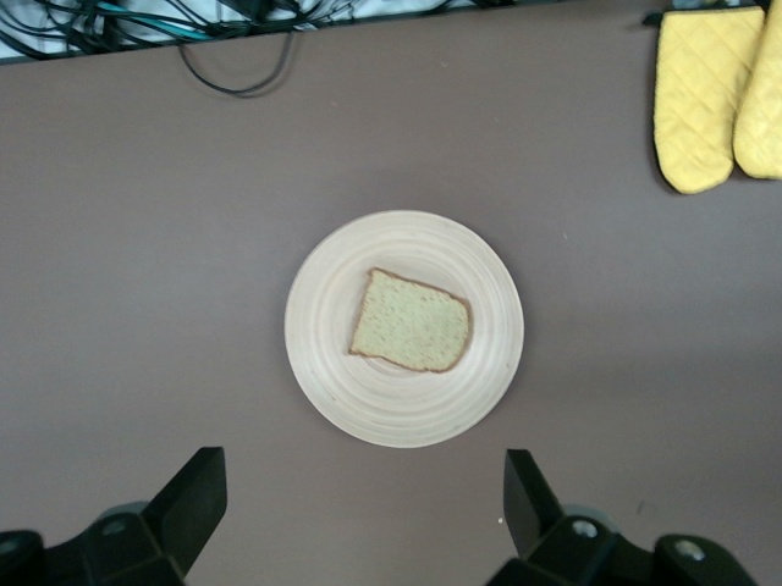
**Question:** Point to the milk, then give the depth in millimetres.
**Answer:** not in the image

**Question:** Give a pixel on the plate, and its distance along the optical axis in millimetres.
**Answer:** [330, 366], 633 mm

